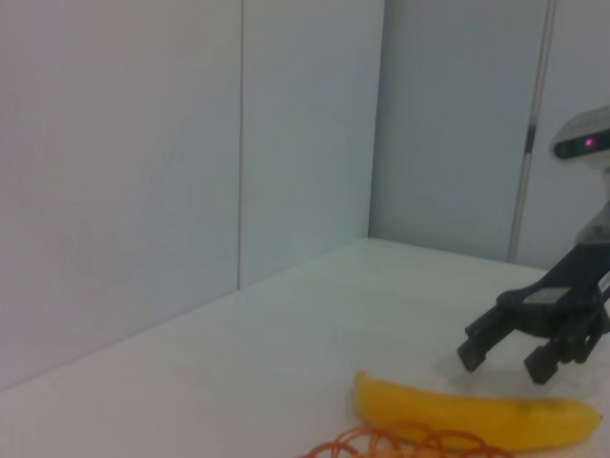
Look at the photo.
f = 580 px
Query: Work out how far the banana seen at (477,421) is from the camera's viewpoint. Roughly is fine.
Result: 17 inches
Query: Camera distance of the spot at pixel (175,68)? Roughly is fine.
Result: 25 inches
Query: What is the depth value of the spot at pixel (152,174)? Roughly is fine.
Result: 25 inches
Query: Please give distance of the spot at pixel (484,140) from the banana seen at (477,421). Roughly is fine.
Result: 27 inches
Query: Depth reading at the spot at pixel (484,140)? Roughly is fine.
Result: 41 inches
Query: How much distance separates the camera from the spot at pixel (20,184)? Roughly is fine.
Result: 20 inches
Query: Report the point-to-point distance between the spot at pixel (246,432) and the spot at pixel (20,184). Roughly is fine.
Result: 11 inches
